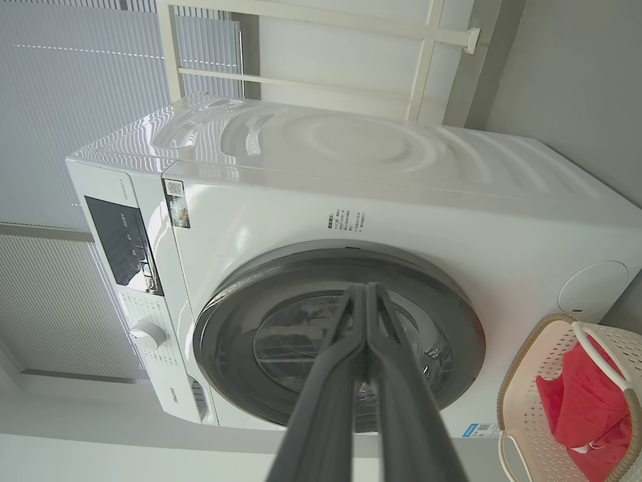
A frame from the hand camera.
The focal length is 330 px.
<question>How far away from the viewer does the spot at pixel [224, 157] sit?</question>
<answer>approximately 49.7 cm</answer>
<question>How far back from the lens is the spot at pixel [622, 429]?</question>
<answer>approximately 35.3 cm</answer>
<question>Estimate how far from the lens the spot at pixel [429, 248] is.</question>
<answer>approximately 42.6 cm</answer>
